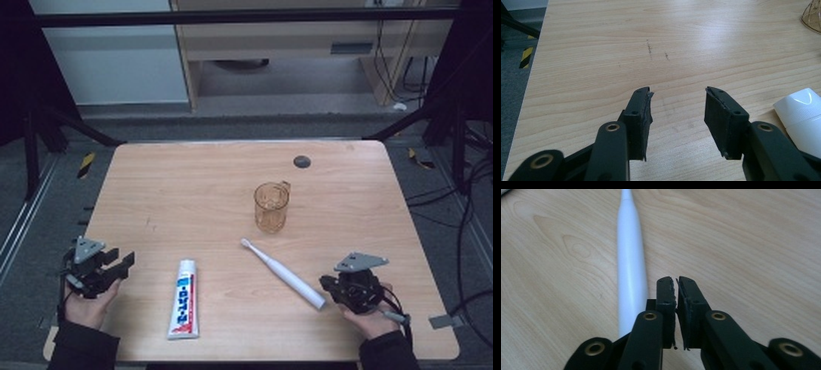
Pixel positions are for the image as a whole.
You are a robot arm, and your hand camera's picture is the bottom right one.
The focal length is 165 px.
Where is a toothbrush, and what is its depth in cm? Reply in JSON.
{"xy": [630, 265], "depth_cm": 14.8}
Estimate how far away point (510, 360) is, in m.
0.128
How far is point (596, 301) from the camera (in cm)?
14.7
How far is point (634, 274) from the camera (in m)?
0.144
